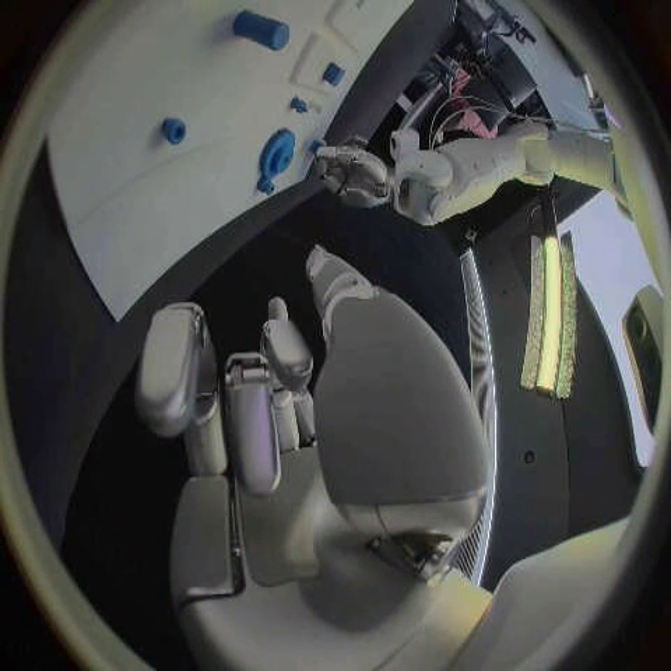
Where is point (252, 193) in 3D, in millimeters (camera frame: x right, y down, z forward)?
(-116, -169, 235)

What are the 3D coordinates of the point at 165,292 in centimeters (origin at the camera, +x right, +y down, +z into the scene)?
(-21.9, -4.6, 19.1)

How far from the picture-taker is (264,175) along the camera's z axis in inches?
8.53

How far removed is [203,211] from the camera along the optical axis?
16.8 centimetres

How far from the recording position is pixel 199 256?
0.224 m

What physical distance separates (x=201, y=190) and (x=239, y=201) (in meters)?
0.084

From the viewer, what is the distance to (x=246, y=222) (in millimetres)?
295

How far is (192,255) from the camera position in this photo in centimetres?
20.7

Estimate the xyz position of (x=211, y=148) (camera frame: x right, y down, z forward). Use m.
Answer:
(-0.109, -0.137, 0.119)

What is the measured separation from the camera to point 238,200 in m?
0.217

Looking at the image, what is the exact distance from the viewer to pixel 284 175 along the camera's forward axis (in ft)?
0.920

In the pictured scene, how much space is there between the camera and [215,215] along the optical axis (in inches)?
7.70

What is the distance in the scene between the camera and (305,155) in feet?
0.953
